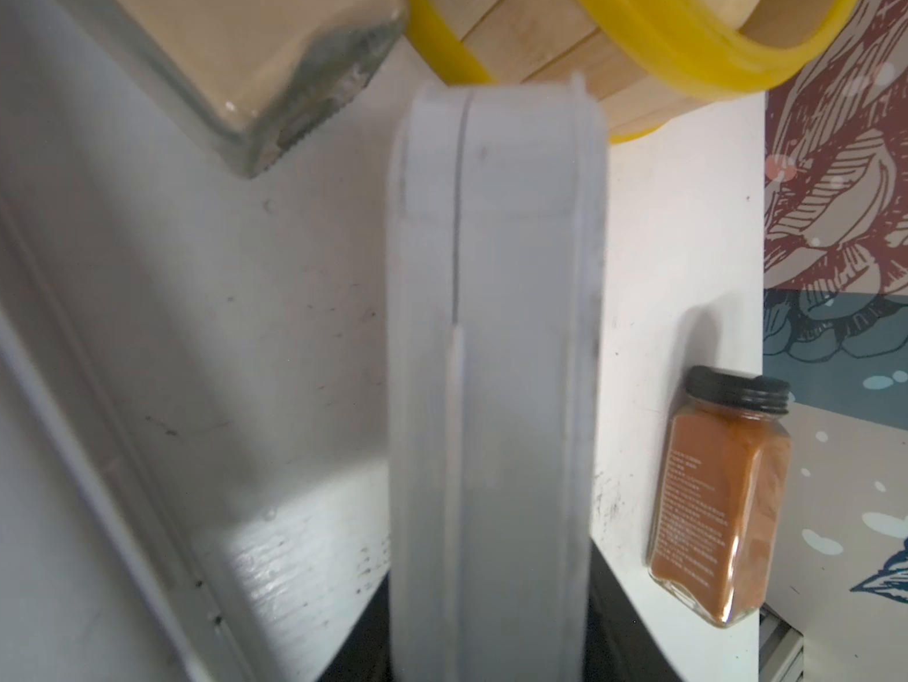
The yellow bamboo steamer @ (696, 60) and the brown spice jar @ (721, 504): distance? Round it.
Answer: about 17 centimeters
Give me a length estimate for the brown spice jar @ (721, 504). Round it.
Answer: about 11 centimeters
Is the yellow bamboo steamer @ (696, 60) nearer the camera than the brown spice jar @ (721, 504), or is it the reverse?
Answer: the yellow bamboo steamer
